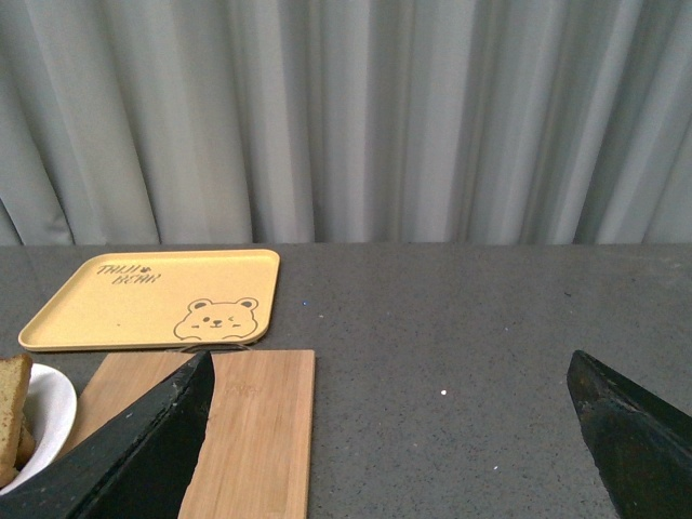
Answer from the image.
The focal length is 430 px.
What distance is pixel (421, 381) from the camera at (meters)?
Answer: 0.476 meters
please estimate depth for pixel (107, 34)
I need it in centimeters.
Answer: 59.8 centimeters
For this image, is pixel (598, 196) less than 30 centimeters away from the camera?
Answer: No
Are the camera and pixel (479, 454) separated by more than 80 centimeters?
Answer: No
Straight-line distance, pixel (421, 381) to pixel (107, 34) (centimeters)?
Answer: 62.7 centimeters
